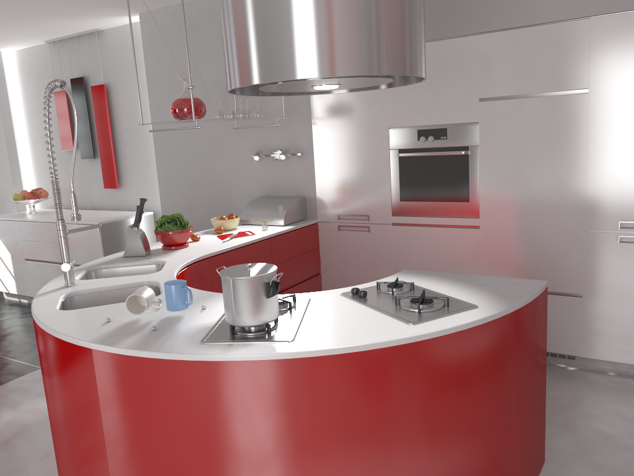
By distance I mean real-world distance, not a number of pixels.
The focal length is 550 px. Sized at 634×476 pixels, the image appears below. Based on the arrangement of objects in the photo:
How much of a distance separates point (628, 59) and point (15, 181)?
5.96 metres

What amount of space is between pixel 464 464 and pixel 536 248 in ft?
6.02

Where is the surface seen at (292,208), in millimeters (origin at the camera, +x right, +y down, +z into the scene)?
(-177, -213, 3967)

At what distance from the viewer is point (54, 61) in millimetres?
5657

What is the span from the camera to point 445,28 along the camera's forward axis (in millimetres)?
3354

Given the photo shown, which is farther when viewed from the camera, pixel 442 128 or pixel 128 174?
pixel 128 174

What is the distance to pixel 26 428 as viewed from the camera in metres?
3.05

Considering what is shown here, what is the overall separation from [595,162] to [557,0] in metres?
0.92

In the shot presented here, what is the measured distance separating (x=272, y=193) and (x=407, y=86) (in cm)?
133

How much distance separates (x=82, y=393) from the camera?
6.17ft

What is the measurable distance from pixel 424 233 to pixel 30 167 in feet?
15.7

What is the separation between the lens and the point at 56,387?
6.62 ft

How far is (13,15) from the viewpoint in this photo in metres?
4.44

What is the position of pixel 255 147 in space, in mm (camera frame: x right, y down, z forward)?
(-479, -706, 4271)

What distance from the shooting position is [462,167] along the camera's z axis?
3462mm

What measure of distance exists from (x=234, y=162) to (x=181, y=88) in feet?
2.62

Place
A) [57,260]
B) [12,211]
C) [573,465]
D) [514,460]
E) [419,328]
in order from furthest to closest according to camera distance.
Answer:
[12,211], [57,260], [573,465], [514,460], [419,328]

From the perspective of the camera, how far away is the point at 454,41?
3343 millimetres

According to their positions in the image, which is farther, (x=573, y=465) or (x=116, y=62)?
(x=116, y=62)

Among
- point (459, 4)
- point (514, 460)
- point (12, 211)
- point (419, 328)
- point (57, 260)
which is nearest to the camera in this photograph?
point (419, 328)

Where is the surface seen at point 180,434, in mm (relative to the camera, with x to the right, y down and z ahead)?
(-425, 611, 1708)

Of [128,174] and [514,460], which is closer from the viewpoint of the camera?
[514,460]

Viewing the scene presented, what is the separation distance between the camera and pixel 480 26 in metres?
3.25
